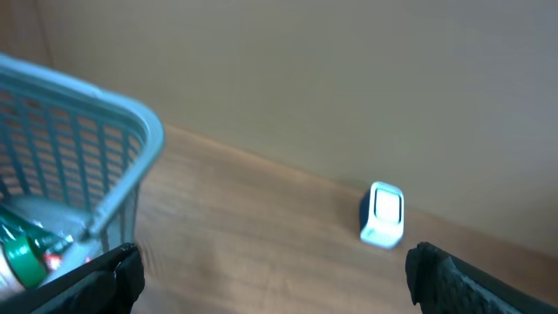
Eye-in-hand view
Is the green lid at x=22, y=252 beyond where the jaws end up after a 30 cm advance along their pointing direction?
no

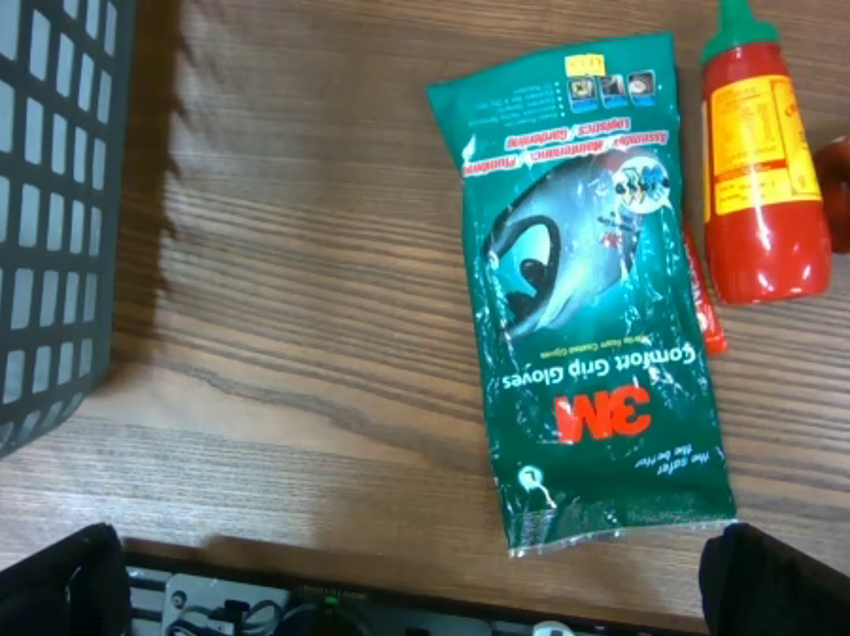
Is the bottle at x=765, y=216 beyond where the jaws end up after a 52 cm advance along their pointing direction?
no

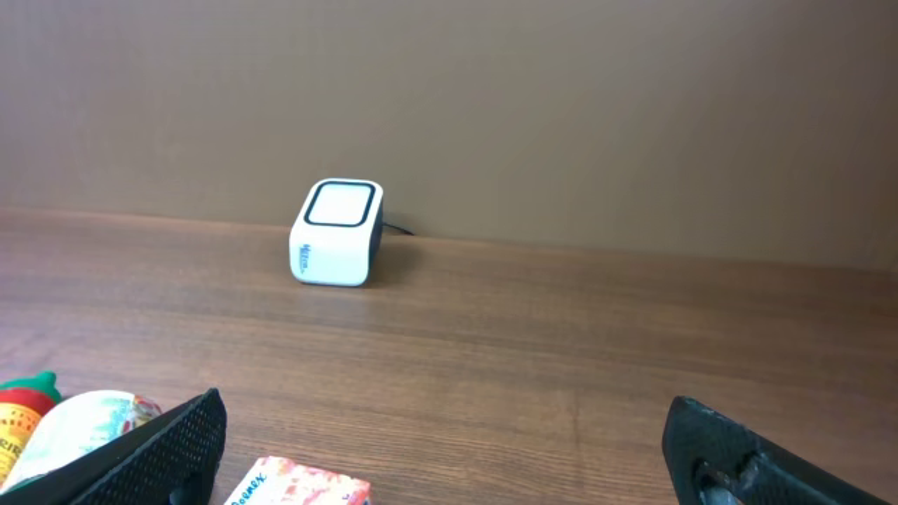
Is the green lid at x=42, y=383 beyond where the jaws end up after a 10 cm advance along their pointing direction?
yes

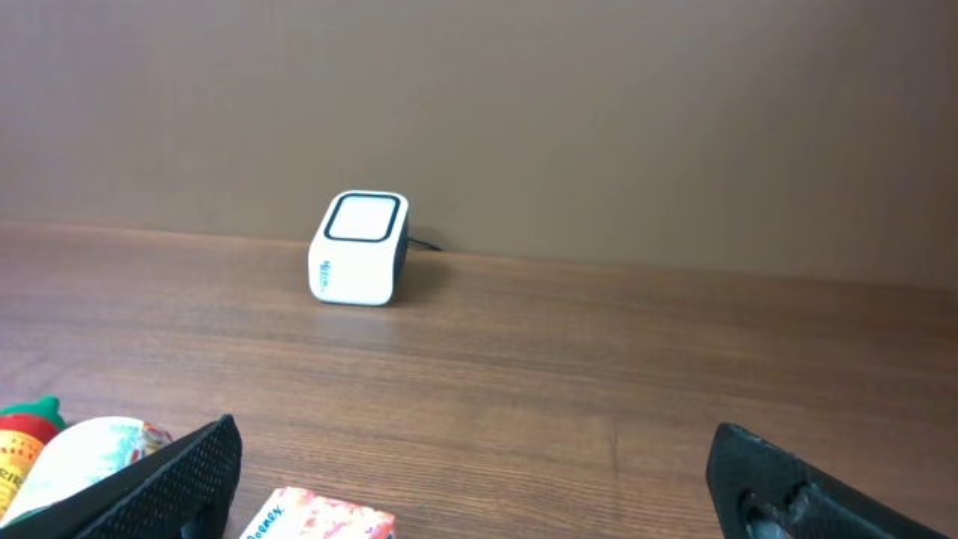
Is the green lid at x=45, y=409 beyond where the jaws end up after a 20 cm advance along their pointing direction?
no

